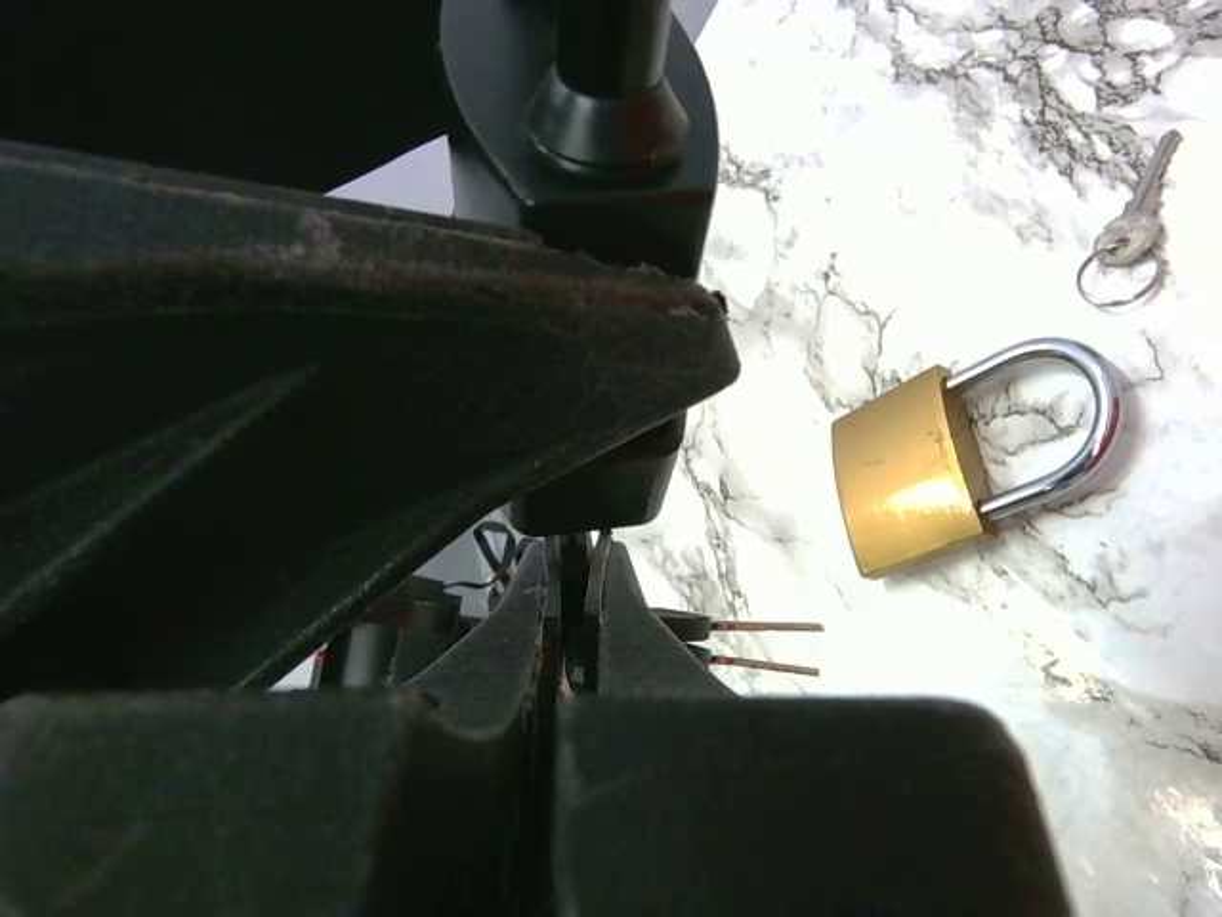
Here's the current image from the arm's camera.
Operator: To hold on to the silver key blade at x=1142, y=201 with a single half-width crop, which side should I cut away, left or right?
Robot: left
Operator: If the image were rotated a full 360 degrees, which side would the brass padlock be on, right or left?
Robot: right
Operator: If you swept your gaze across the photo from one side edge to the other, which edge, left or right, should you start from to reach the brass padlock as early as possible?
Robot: right
